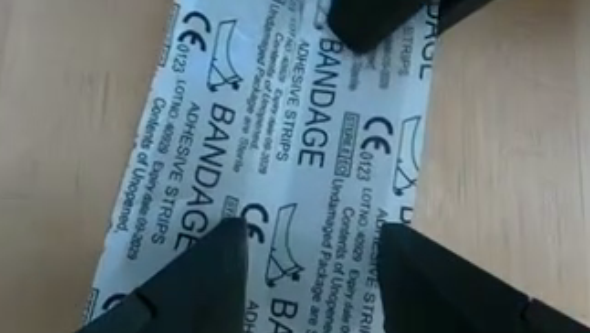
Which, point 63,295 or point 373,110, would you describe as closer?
point 63,295

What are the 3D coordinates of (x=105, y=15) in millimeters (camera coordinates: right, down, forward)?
(-29, -23, 86)

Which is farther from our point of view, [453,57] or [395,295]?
[453,57]

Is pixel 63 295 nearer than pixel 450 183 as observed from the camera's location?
Yes

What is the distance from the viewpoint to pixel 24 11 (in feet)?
0.26

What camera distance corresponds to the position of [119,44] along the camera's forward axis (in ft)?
0.28

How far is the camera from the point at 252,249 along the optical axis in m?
0.09

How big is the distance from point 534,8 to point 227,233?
8.9cm

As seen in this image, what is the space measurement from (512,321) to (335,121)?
44mm

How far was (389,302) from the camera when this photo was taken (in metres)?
0.10

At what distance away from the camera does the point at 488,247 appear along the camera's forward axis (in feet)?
0.40

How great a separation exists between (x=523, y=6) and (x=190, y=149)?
8.7cm

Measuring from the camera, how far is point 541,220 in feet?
0.43

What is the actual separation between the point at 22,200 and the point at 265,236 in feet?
0.12

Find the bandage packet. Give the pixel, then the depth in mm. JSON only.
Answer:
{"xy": [278, 156], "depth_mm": 97}

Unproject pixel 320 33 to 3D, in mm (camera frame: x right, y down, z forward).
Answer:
(4, -23, 103)

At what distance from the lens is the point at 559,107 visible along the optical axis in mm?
137

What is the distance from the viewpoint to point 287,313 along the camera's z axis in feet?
0.31
